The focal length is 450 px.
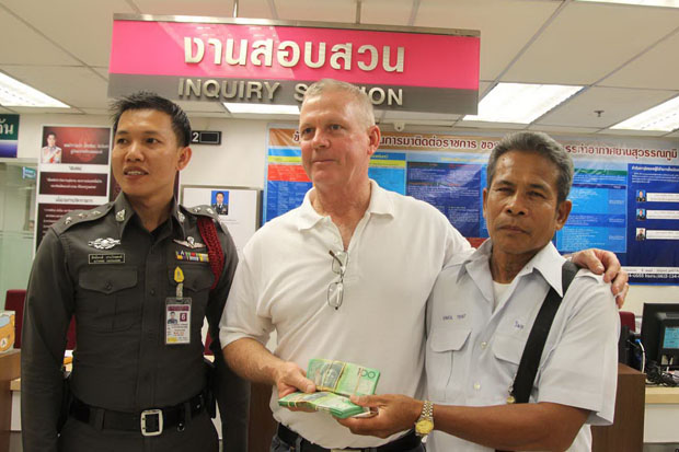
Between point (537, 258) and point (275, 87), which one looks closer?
point (537, 258)

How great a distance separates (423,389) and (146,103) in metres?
1.38

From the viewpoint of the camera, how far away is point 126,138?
1585 millimetres

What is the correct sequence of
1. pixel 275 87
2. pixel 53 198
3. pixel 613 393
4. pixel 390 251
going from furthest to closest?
pixel 53 198
pixel 275 87
pixel 390 251
pixel 613 393

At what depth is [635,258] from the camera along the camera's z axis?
18.8ft

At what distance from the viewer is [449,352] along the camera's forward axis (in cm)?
132

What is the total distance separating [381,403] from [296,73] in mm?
1956

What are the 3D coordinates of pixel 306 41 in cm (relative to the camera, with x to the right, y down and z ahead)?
(-19, -106, 257)

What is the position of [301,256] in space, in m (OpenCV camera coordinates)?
(-0.13, 0.10, 1.52)

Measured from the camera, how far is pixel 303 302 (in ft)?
4.78

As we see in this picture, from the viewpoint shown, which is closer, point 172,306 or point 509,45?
point 172,306

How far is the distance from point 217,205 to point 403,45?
11.4 ft

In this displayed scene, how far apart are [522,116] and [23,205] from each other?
686cm

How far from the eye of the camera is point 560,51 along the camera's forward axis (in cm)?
351

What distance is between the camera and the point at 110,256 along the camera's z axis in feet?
5.07

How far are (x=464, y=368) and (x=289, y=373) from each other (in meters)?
0.50

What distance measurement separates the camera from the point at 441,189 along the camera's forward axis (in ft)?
18.2

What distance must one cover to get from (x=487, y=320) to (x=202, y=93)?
1.98 meters

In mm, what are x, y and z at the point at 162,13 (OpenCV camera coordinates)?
(-1244, -1494, 3162)

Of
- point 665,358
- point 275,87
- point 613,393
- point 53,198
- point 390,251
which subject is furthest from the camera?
point 53,198

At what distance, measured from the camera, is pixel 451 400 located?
4.11ft

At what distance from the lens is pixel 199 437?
1594mm

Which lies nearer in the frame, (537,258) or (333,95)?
(537,258)
